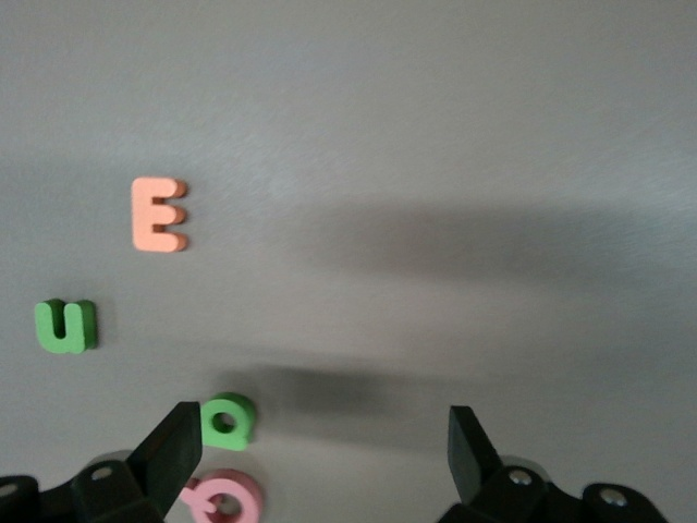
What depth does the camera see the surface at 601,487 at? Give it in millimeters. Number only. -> 99
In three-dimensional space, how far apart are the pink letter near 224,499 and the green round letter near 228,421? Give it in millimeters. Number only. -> 42
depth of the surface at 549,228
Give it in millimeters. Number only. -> 174
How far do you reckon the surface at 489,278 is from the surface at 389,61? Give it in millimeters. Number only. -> 98
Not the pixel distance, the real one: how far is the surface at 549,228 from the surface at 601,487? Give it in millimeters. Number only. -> 104
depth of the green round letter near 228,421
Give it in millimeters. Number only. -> 199
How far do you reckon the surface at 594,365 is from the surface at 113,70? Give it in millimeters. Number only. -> 243
